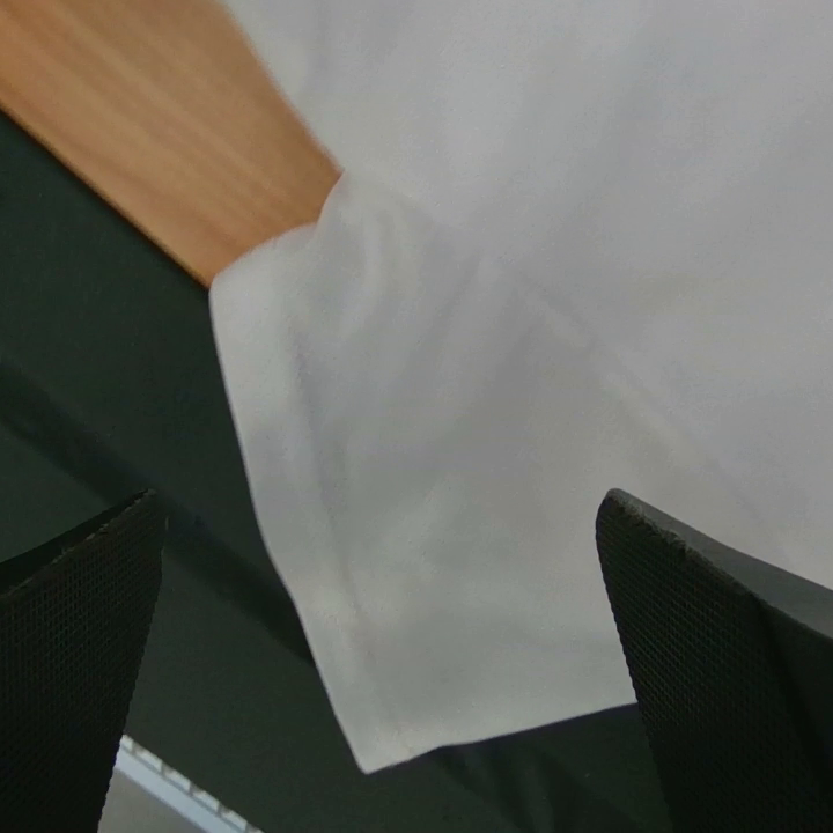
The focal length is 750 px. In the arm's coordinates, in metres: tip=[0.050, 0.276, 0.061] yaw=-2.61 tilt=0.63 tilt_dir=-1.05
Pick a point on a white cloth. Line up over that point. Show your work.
White cloth: at (714, 262)
Spot straight below the gripper: (387, 428)
Gap right in the image ≈ 0.084 m
Gap up in the image ≈ 0.042 m
Image right, in the arm's axes = (cos(yaw), sin(yaw)) = (cos(-2.61), sin(-2.61)) = (-0.862, -0.507)
Image up, in the arm's axes = (-sin(yaw), cos(yaw)) = (0.507, -0.862)
Move = gap right × image right + gap up × image up = 0.084 × (-0.862, -0.507) + 0.042 × (0.507, -0.862) = (-0.051, -0.079) m
New position = tip + move = (0.050, 0.276) + (-0.051, -0.079) = (-0.001, 0.197) m
Distance to move = √((-0.051)² + (-0.079)²) = 0.094 m
Lined up to begin with (within 0.02 m)? 0.094 ≥ 0.02, so no
